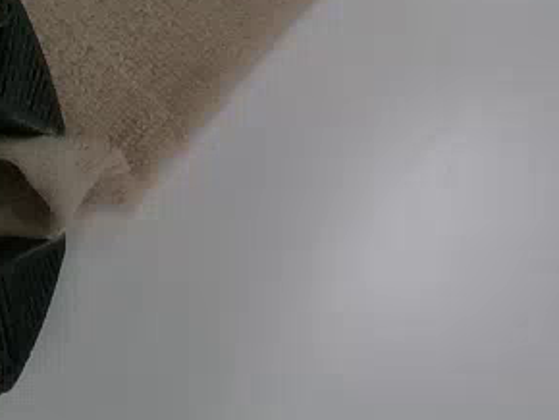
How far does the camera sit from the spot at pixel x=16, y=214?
8.4 in.
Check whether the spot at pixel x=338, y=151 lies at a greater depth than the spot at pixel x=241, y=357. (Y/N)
Y.
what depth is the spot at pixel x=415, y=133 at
12.5 in.
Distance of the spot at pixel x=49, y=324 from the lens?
8.3 in.
